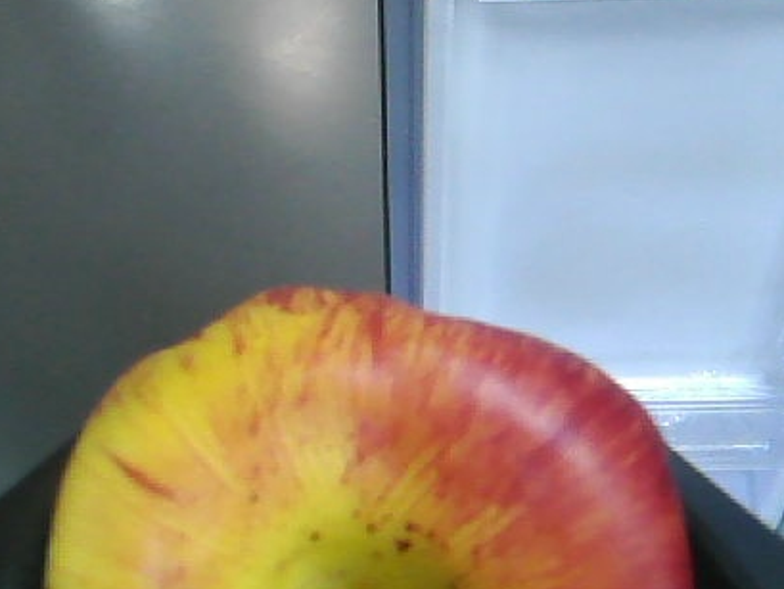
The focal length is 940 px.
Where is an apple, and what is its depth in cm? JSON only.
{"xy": [363, 522], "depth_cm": 8.6}
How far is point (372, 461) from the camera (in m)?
0.087
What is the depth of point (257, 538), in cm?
8.4
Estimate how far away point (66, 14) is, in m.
2.852
